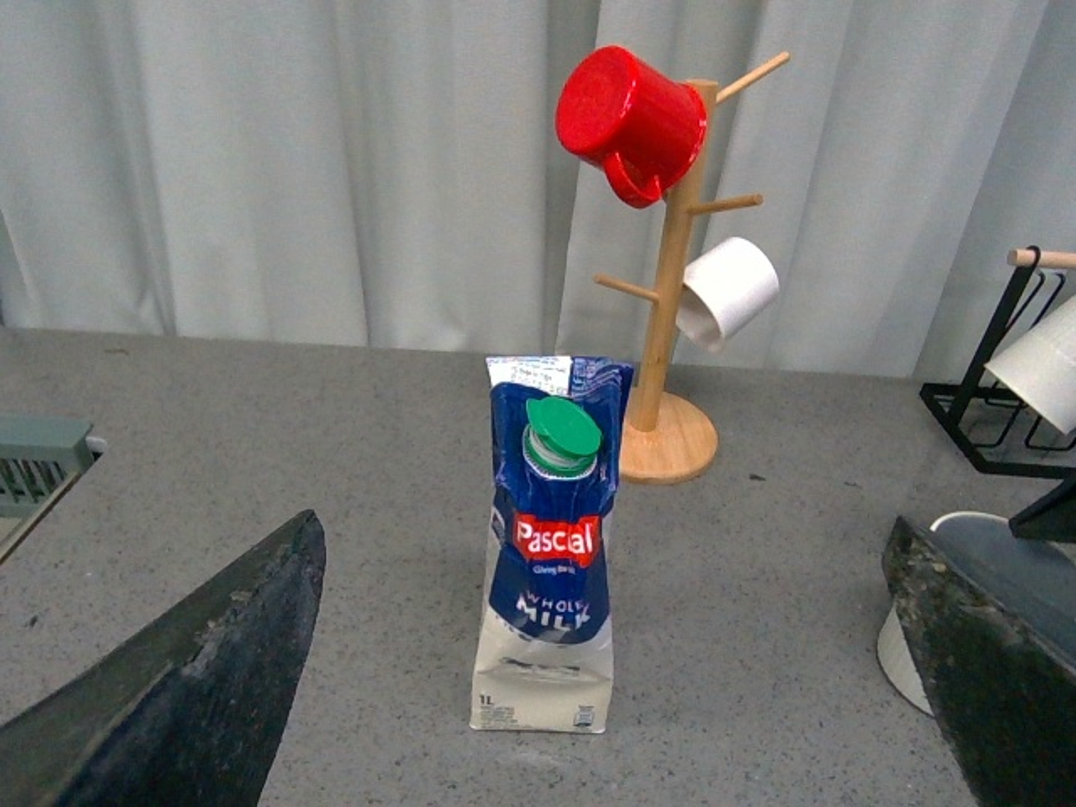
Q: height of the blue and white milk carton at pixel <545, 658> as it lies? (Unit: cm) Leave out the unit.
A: 20.0
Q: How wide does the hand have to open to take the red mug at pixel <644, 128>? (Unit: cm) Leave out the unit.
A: 9.0
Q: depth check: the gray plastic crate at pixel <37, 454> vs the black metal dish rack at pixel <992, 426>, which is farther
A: black metal dish rack
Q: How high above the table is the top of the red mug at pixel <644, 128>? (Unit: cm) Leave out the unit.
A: 30.3
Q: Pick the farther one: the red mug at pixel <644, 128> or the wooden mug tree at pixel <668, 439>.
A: wooden mug tree
